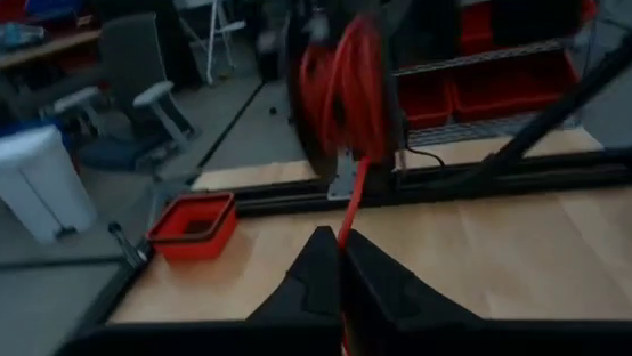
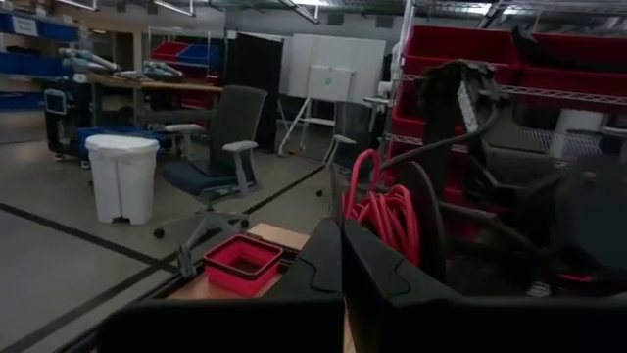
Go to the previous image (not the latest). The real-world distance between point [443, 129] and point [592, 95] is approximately one hundred thirty-three centimetres.
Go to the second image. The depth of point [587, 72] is one hundred thirty-eight centimetres.
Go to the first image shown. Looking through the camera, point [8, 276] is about one hundred ninety-nine centimetres away.
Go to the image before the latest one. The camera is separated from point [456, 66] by one hundred seventy-four centimetres.
